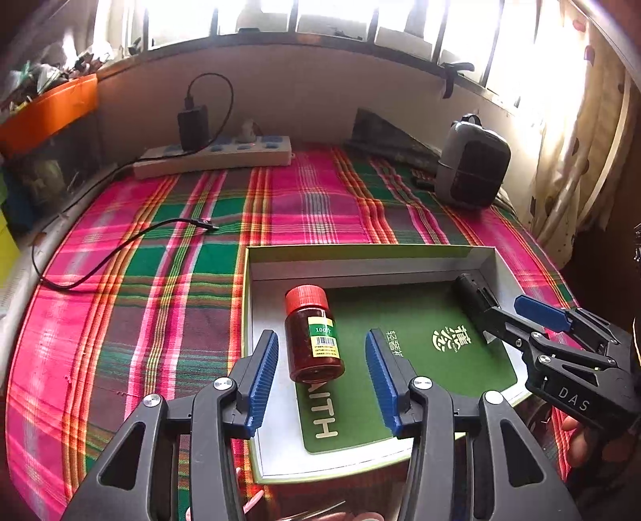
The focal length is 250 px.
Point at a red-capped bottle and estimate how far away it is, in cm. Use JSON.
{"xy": [310, 328], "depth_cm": 13.4}
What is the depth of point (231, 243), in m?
0.218
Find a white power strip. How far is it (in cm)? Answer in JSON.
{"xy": [270, 150], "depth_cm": 32.2}
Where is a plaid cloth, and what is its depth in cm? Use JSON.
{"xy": [154, 322], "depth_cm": 15.5}
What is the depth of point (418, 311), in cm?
18.9
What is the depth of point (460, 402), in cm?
6.8
